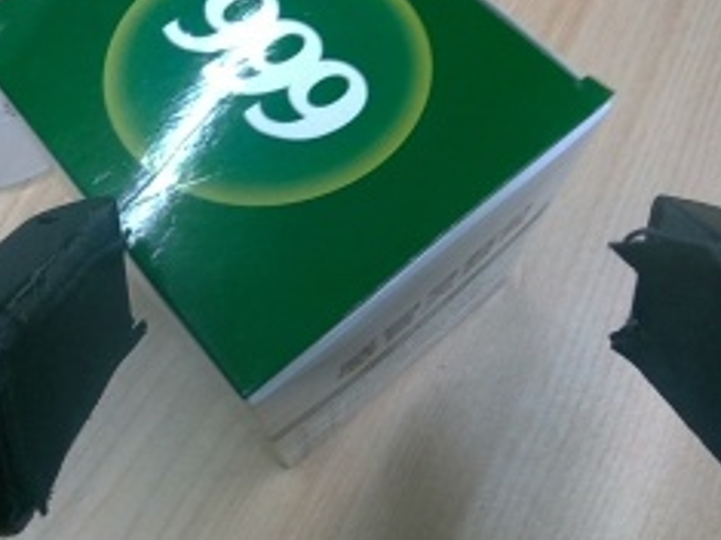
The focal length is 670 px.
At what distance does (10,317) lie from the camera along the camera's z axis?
70 millimetres

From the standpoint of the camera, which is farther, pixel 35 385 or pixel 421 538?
pixel 421 538

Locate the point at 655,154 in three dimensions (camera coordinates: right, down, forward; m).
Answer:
(0.085, -0.033, 0.193)

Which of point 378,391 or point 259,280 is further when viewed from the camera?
point 378,391

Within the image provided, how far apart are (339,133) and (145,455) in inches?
3.83

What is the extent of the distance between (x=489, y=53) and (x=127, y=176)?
0.062 meters

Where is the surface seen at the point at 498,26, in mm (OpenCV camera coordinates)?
(23, -41, 113)

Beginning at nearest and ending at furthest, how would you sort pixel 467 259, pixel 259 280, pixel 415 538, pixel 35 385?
1. pixel 35 385
2. pixel 259 280
3. pixel 467 259
4. pixel 415 538

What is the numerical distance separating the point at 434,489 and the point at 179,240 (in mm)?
93

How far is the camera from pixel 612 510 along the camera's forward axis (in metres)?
0.157

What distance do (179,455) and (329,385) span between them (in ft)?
0.211

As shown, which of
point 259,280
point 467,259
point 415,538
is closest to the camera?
point 259,280

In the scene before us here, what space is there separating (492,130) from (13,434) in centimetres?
7.9

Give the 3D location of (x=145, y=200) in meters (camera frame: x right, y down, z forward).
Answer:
(-0.031, -0.010, 0.094)

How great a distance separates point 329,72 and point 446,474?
0.321 feet

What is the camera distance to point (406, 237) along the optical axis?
0.324 ft

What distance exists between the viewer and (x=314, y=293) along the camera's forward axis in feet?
0.313

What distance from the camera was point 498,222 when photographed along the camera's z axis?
112 mm

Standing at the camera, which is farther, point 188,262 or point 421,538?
point 421,538

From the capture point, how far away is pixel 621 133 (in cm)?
19.6

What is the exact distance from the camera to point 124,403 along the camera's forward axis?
16.3 centimetres

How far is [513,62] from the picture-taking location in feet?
0.360

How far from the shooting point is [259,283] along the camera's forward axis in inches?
3.77
